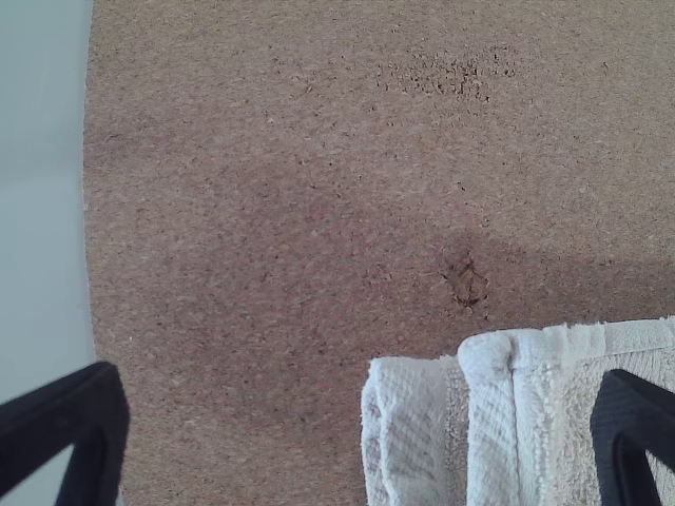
Q1. Distance of the spot at pixel x=324, y=236 from the lens in centimetres?
A1. Somewhere near 17.7 centimetres.

Q2. How far is the spot at pixel x=27, y=177 to the spot at pixel x=306, y=160 in centimetres?
A2. Approximately 10.1 centimetres.

Q3. Guess how far the spot at pixel x=56, y=205 is from the lens. In centimetres, please.
A3. Somewhere near 17.1 centimetres.

Q4. The spot at pixel x=280, y=124 is how far from the camera in centimetres?
A4. The camera is 17.9 centimetres from the spot at pixel x=280, y=124.

Q5. What is the direct line distance between the spot at pixel x=580, y=31 and the spot at pixel x=631, y=216 in centimetres?
A5. Around 7.5 centimetres.

Q6. Range to the spot at pixel x=631, y=216 in centimetres?
A6. The depth is 19.0 centimetres.

Q7. How far back from the lens is the spot at pixel x=306, y=160 in centimetres?
A7. I'd say 17.9 centimetres.

